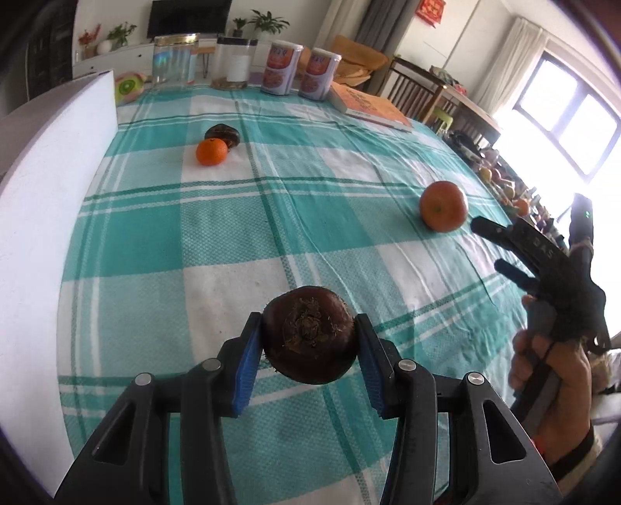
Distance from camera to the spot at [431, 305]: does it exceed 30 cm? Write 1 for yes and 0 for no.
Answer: 0
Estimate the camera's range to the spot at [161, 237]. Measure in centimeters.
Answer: 17.2 cm
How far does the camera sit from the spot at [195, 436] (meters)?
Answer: 0.042 m
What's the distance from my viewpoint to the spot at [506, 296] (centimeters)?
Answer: 27.1 cm
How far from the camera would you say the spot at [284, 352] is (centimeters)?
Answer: 9.7 cm
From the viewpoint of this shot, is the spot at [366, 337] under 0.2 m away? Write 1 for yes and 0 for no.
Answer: 1
